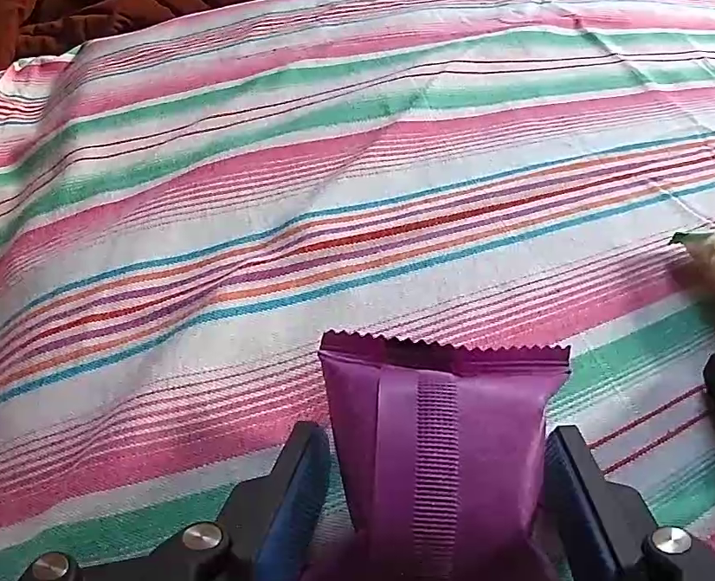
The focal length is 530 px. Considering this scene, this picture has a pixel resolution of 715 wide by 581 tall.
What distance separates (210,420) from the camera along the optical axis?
12.9 cm

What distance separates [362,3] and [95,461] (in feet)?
0.917

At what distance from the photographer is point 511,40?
0.256 meters

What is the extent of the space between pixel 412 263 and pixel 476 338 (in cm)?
3.2

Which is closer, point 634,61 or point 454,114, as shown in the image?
point 454,114

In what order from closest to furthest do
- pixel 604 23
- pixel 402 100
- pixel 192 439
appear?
pixel 192 439 → pixel 402 100 → pixel 604 23

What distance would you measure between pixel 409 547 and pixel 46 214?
0.585 feet

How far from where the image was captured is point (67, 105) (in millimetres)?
234

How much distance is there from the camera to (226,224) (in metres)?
0.172

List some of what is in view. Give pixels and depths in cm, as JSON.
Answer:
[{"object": "woven striped tablecloth", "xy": [292, 174], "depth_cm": 18.6}, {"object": "purple snack packet", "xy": [437, 469], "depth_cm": 9.3}]

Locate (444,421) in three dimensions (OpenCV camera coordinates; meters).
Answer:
(0.016, 0.025, 0.097)

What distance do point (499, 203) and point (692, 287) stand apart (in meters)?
0.073

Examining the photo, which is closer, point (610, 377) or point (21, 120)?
point (610, 377)

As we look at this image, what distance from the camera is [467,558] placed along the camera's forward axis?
0.286 ft

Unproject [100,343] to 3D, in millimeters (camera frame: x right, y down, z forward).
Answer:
(-77, 15, 145)

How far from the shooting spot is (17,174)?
0.686 ft

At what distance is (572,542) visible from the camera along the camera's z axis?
8.4 centimetres

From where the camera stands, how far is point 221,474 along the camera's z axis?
0.120 m
